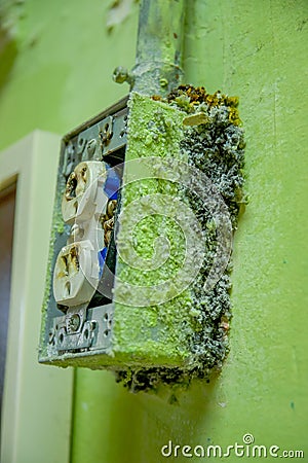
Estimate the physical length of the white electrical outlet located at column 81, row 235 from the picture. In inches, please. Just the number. 2.6
